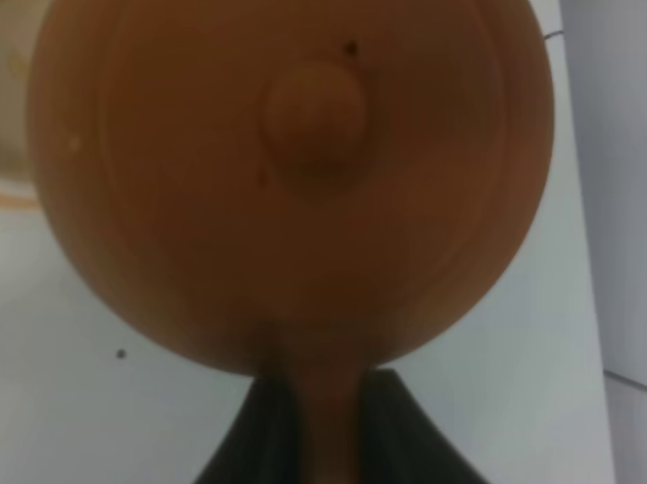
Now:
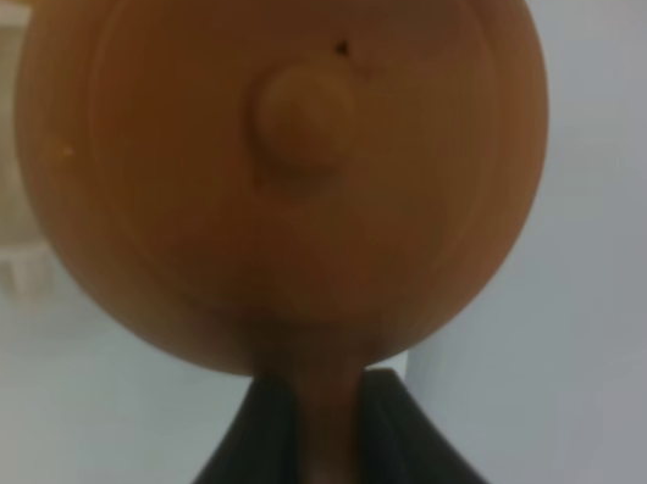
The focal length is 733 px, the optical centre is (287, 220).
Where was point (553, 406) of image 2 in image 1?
out of view
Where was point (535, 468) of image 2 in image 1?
out of view
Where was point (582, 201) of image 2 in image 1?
out of view
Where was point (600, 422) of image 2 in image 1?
out of view
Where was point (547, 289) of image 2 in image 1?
out of view
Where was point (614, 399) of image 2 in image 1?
out of view
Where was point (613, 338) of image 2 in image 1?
out of view
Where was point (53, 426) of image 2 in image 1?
[201, 377]
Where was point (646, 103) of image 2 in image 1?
out of view
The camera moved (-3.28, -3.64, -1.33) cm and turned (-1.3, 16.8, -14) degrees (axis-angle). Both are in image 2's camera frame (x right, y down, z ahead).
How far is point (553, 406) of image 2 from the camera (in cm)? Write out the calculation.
Match in image 1: out of view, so can't triangulate
Depth: about 33.3 cm
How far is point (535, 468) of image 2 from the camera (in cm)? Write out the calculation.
Match in image 1: out of view, so can't triangulate
Depth: about 34.4 cm
